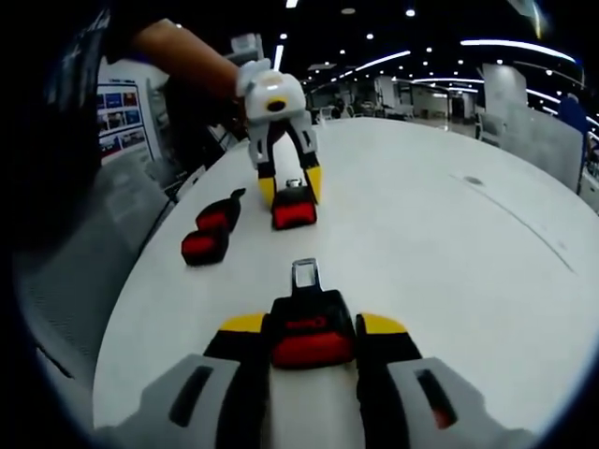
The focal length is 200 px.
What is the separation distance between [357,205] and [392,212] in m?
0.05

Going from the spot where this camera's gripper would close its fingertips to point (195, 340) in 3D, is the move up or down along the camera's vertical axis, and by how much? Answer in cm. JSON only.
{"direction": "down", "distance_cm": 2.8}

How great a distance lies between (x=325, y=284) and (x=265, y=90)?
0.710 feet

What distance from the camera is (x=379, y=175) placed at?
1.077ft

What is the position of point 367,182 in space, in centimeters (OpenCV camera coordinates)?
(10.0, -7.8, 30.8)

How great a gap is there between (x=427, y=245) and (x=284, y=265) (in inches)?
5.56

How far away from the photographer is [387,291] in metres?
0.14

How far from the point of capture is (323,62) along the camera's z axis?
4555 mm

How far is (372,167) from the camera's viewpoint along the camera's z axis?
0.36m

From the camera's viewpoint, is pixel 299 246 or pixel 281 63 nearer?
pixel 299 246

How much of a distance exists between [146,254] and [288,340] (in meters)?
0.29

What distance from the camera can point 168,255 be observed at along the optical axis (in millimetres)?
228

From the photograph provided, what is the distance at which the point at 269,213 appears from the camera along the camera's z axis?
272 mm

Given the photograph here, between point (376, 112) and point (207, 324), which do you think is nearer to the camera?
point (207, 324)

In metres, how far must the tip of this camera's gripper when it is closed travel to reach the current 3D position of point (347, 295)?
0.04

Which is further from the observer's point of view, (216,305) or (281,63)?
(281,63)

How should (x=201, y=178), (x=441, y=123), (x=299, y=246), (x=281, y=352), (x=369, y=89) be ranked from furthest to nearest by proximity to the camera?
1. (x=369, y=89)
2. (x=441, y=123)
3. (x=201, y=178)
4. (x=299, y=246)
5. (x=281, y=352)

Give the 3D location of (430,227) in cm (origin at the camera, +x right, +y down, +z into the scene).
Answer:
(13.9, -0.3, 19.0)

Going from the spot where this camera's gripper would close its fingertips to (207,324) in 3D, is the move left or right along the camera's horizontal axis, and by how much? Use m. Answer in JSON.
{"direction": "left", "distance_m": 0.087}

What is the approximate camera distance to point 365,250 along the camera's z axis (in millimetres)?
182

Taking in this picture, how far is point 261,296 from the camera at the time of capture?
156mm

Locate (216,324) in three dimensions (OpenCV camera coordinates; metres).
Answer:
(-0.073, 0.077, 0.136)

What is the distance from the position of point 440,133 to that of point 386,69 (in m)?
6.03

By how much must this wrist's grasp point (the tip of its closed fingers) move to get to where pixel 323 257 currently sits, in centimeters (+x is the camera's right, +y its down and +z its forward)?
(1.2, -3.6, 5.9)

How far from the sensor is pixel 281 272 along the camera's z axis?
0.579ft

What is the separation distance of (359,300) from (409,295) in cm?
4.0

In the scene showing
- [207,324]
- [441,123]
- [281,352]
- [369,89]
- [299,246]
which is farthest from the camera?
[369,89]
